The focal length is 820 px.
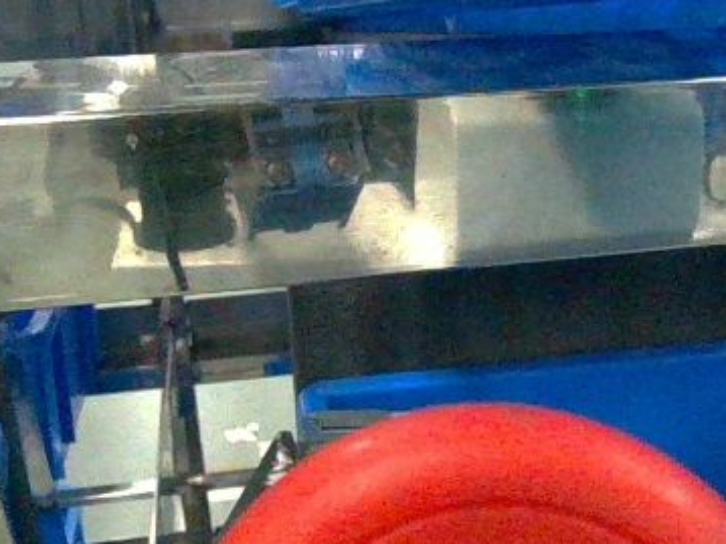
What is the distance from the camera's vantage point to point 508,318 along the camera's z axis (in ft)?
1.69

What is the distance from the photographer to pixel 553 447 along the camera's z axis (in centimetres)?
6.0

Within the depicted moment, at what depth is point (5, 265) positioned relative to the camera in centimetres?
14.2

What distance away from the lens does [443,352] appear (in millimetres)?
515

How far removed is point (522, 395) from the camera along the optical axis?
0.51 m

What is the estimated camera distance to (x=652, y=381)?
526 millimetres

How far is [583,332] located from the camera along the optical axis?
0.53 m

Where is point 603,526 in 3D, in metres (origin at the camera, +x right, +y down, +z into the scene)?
(0.017, 0.018, 0.057)

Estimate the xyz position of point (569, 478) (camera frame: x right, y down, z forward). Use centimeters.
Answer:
(1.5, 1.5, 5.8)

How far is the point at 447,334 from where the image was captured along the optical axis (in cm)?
51.2

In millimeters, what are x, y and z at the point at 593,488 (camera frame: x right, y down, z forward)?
(16, 15, 58)

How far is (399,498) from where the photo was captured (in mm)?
68
